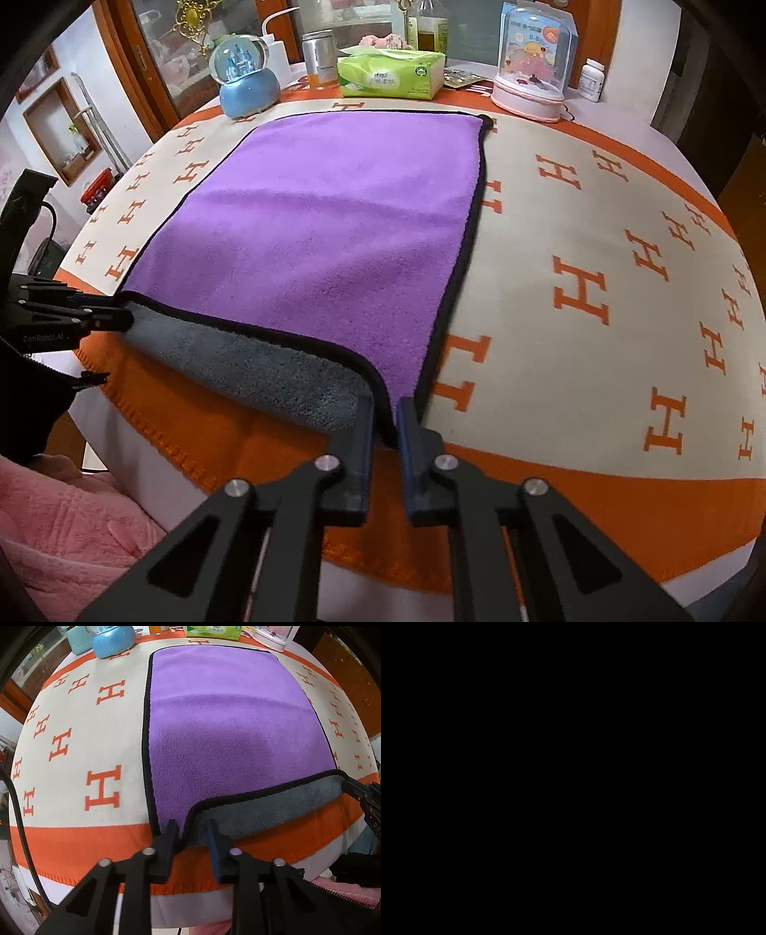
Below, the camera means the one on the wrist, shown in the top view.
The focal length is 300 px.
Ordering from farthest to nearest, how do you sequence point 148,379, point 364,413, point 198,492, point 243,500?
point 148,379
point 198,492
point 364,413
point 243,500

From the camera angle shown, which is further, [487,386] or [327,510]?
[487,386]

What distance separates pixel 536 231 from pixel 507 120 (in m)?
0.212

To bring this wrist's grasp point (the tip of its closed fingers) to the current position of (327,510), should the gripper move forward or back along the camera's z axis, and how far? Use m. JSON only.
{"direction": "back", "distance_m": 0.064}

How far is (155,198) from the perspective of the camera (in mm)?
273

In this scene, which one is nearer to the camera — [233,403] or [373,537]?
[373,537]

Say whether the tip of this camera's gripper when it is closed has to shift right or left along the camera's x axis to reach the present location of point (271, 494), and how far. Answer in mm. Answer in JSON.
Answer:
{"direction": "left", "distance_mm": 32}

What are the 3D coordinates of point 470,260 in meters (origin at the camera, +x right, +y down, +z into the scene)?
(0.057, -0.045, 0.185)

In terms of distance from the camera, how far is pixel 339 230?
0.648 feet

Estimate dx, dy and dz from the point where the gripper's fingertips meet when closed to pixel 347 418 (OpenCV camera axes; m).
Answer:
(-0.019, 0.007, 0.007)

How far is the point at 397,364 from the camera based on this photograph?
154mm

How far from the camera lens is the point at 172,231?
22.2cm

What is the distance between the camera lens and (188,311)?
17.5cm

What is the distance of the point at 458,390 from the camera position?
0.492 feet

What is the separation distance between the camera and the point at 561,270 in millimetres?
177

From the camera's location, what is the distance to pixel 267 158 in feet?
0.831

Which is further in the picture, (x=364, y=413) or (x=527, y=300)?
(x=527, y=300)

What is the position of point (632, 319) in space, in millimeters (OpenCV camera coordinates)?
(182, -7, 157)

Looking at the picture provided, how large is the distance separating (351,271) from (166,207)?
271 mm

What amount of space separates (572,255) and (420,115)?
0.753ft

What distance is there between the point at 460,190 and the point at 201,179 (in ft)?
0.972

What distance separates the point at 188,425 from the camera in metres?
0.149

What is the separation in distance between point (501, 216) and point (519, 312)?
3.31 inches

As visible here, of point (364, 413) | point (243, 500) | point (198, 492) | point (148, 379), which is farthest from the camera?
point (148, 379)

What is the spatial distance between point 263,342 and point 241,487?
0.103 m

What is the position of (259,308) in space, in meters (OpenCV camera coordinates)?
(-0.079, -0.013, 0.174)

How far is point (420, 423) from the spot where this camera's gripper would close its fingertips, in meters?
0.026
